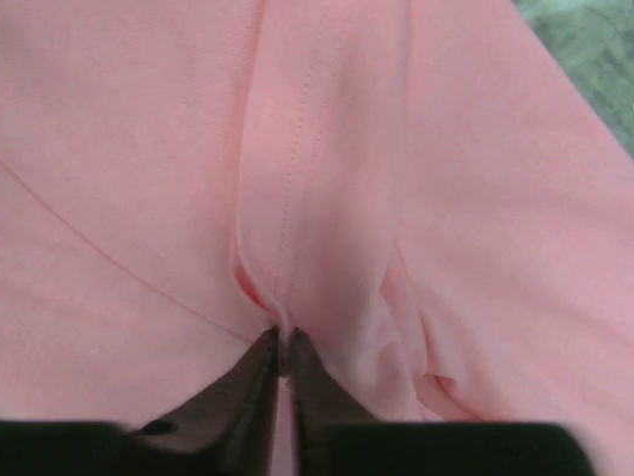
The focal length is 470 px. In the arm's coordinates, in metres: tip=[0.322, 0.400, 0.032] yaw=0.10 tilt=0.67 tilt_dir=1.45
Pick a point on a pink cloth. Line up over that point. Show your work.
Pink cloth: at (152, 179)
Going straight down, the gripper lands at: (282, 339)
Offset right in the image ~ -0.038 m
Offset up in the image ~ 0.051 m
Image right, in the arm's axes = (cos(yaw), sin(yaw)) = (cos(0.10), sin(0.10)) = (0.995, 0.100)
Image up, in the arm's axes = (-sin(yaw), cos(yaw)) = (-0.100, 0.995)
Move = offset right * image right + offset up * image up = -0.038 * (0.995, 0.100) + 0.051 * (-0.100, 0.995) = (-0.043, 0.047) m
Goal = tip + move = (0.322, 0.400) + (-0.043, 0.047) = (0.279, 0.447) m
Distance to move = sqrt((-0.043)**2 + 0.047**2) = 0.064 m
Lined up already (within 0.02 m)? 0.064 >= 0.02, so no
